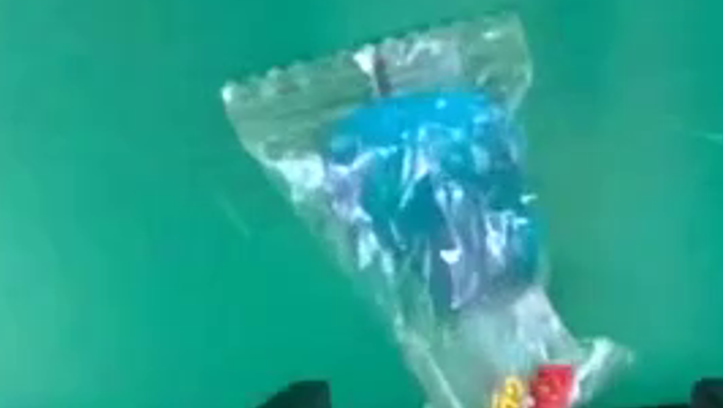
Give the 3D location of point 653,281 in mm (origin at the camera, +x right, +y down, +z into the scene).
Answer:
(49, 13, 145)

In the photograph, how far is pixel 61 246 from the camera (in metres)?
0.141

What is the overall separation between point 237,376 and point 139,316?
0.073ft

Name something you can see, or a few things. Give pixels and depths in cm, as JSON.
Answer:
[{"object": "blue sweet", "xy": [428, 221], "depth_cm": 12.6}]

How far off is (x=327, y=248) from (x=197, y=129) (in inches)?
1.09

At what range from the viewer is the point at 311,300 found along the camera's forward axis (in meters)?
0.148

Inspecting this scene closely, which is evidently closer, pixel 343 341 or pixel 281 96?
pixel 281 96

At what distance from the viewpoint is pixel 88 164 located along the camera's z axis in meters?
0.131

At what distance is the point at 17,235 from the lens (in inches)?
5.53

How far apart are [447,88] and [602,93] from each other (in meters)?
0.022

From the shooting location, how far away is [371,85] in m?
0.120

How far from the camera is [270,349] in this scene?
6.15 inches

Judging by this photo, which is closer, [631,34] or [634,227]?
[631,34]

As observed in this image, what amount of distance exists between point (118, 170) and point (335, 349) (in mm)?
50

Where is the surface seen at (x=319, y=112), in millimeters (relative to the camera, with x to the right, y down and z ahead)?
(-5, -12, 122)

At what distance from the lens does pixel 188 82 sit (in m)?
0.122

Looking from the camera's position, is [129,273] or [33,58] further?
[129,273]

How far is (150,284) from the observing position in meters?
0.145
